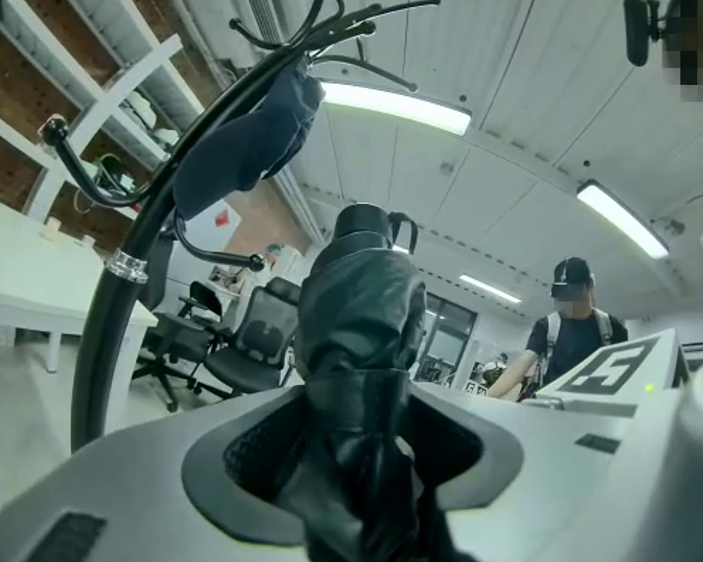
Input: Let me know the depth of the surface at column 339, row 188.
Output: Approximately 330 centimetres.
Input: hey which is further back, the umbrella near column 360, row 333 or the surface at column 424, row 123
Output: The surface at column 424, row 123.
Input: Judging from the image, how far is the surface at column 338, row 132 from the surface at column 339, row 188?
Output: Approximately 116 centimetres.
